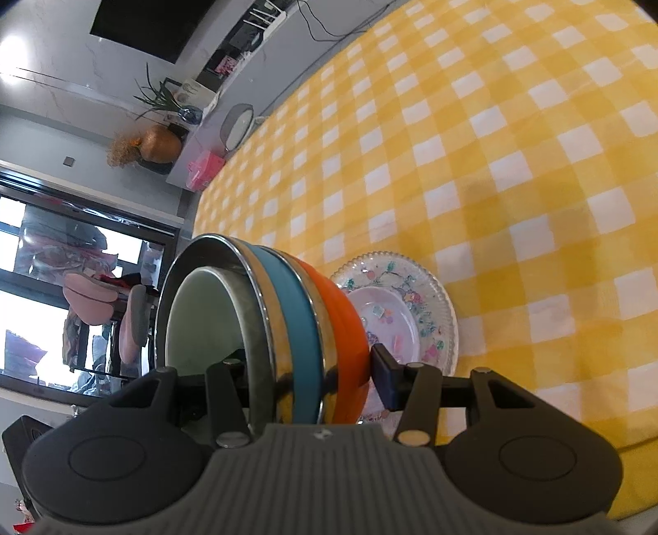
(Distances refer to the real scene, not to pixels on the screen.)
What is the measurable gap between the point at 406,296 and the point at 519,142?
0.494ft

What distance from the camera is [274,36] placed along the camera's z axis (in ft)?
3.934

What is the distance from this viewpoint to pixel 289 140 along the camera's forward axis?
17.72 inches

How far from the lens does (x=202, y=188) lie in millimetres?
2011

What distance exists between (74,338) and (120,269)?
1083 millimetres

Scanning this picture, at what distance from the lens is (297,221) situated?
37.1cm

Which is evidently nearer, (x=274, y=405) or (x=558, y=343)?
(x=274, y=405)

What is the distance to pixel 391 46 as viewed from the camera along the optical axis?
0.321m

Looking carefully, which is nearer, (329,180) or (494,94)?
(494,94)

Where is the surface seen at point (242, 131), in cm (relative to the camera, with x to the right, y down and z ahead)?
(-39.1, -69.7, 133.6)

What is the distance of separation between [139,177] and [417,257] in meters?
2.678

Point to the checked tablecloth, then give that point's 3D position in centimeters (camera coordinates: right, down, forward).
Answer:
(494, 165), at (12.9, -8.4, 19.7)

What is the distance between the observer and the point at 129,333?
1291 mm

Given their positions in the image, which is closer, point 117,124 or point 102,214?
point 117,124

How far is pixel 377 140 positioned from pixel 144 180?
257.5 centimetres

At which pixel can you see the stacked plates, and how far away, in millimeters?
(436,313), 204 millimeters

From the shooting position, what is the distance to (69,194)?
69.51 inches

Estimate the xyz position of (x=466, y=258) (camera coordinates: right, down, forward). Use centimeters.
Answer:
(10.2, -1.3, 20.3)

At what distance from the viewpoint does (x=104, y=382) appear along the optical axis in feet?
6.922
